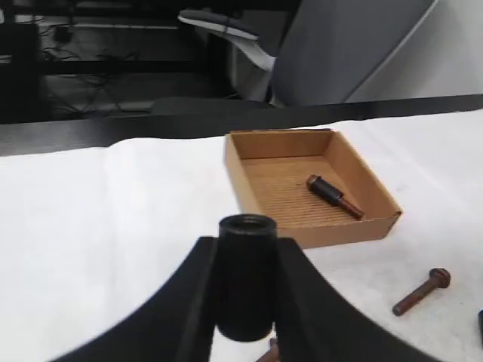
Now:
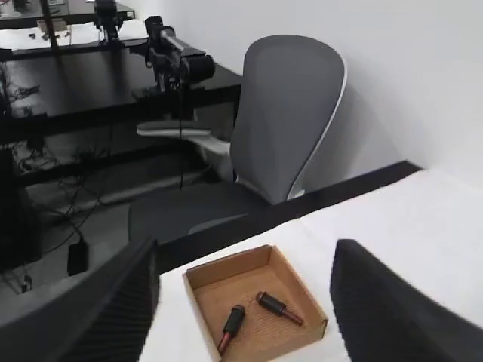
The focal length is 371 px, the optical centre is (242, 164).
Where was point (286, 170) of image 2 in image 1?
[339, 85]
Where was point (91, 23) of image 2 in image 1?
out of view
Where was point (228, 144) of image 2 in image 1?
[273, 58]
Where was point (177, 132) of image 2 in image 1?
[222, 28]
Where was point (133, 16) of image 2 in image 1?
out of view
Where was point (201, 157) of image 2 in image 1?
[230, 82]
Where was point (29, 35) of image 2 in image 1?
out of view
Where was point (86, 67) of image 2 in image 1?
out of view
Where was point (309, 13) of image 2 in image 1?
out of view
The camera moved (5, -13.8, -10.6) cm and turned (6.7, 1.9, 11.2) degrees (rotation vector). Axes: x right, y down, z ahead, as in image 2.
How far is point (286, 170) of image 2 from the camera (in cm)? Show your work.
Match in image 1: (339, 85)
Lens distortion: small
With the camera's turn undone = (339, 85) rotated by (-6.7, -1.9, -11.2) degrees = (312, 114)
Disparity in y = 114 - 170 = -56 px
Pixels from centre = 114 - 164 = -50 px
Depth = (focal length * move down - pixels from centre * move ahead) / disparity = (371 * (-13.8) - (-50) * (-10.6)) / (-56) = (-5119.8 - 530) / (-56) = -5649.8 / (-56) = 100.9 cm
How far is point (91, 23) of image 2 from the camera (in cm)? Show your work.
Match in image 1: out of view, so can't triangulate
Depth by eye ≈ 241.1 cm
